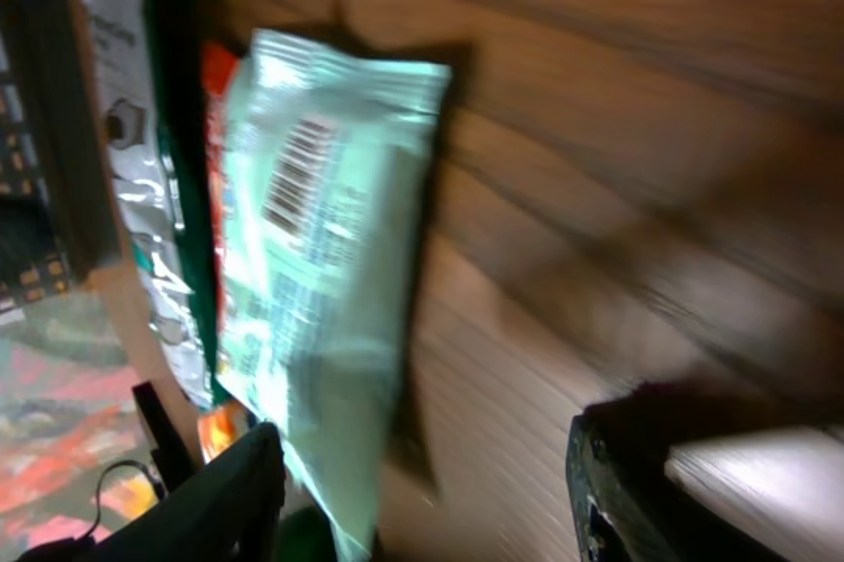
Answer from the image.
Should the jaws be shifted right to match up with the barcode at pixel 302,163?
no
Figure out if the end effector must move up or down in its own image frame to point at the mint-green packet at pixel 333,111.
up
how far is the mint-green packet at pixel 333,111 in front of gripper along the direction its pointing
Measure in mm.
35
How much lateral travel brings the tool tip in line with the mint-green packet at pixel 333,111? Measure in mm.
left by 17
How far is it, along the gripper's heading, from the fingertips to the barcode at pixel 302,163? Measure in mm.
33
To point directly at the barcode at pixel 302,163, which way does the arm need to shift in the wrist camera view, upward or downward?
up
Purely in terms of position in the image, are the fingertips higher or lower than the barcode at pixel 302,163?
lower
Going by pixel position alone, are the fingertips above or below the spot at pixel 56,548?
above
